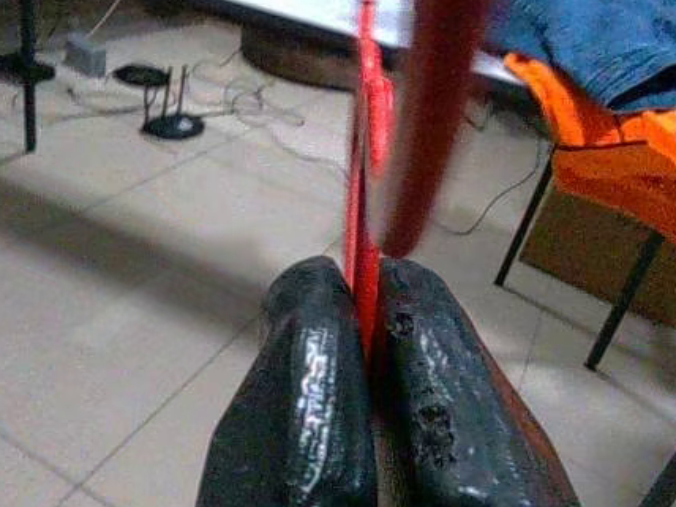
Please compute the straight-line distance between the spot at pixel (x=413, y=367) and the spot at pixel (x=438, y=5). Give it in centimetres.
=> Best guess: 3.7 centimetres.
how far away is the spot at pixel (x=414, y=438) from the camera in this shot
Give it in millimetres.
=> It's roughly 64 millimetres from the lens.
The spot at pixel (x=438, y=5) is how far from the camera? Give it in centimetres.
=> 6.3 centimetres from the camera.
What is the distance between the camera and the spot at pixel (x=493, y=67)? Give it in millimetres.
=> Depth: 652 millimetres.
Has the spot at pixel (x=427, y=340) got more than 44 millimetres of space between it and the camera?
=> Yep
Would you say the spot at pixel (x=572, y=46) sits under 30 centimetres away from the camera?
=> Nope
